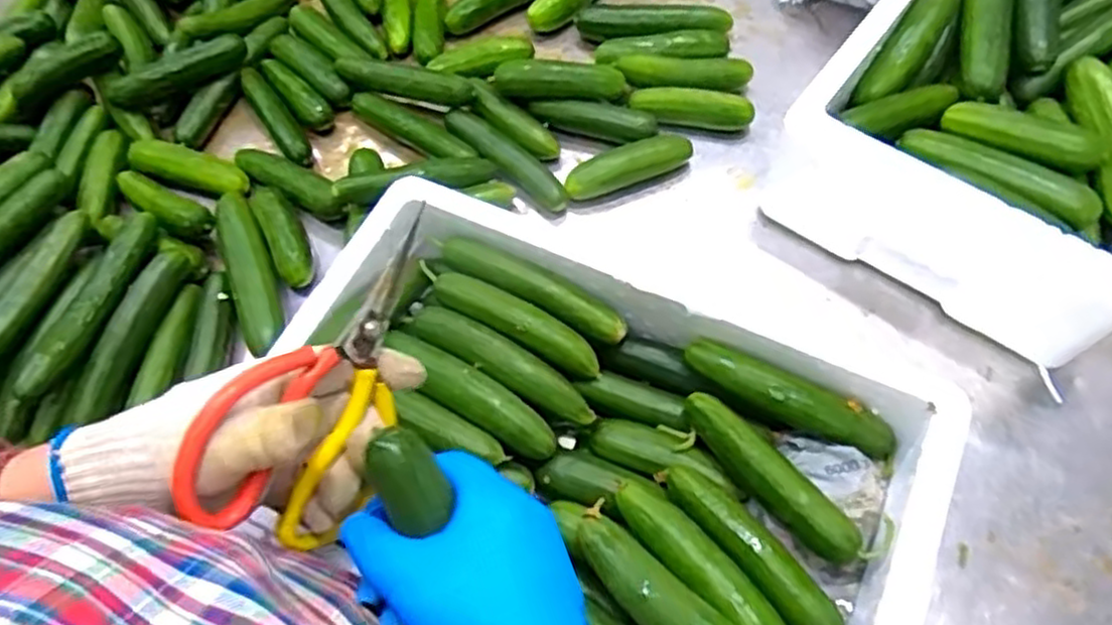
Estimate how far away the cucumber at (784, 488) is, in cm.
47.0
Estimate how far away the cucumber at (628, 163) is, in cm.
69.2
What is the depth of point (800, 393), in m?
0.485
